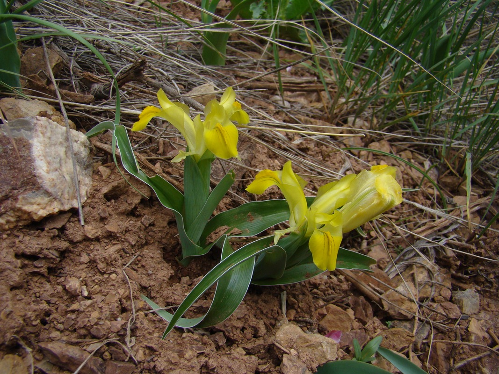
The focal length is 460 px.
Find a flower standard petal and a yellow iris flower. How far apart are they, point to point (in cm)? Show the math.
Flower standard petal: at (371, 196), depth ≈ 21.3 cm
Yellow iris flower: at (331, 206), depth ≈ 22.0 cm
Gap in the image plane ≈ 1.8 cm
Depth gap = 22.0 - 21.3 = 0.7 cm
Total distance = sqrt(gap in the image plane^2 + depth gap^2) = sqrt(1.8^2 + 0.7^2) = 1.9 cm
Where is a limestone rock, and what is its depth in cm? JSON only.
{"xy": [401, 301], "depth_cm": 27.3}
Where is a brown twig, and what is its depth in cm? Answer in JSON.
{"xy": [67, 132], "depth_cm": 24.4}
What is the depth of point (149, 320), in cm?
21.8
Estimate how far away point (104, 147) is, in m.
0.259
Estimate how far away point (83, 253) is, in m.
0.228
